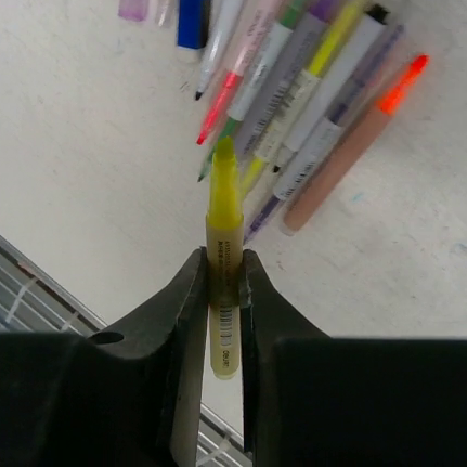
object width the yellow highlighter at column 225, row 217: 0.010 m.
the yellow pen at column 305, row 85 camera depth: 0.185 m.
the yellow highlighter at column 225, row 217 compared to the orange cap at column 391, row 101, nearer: The yellow highlighter.
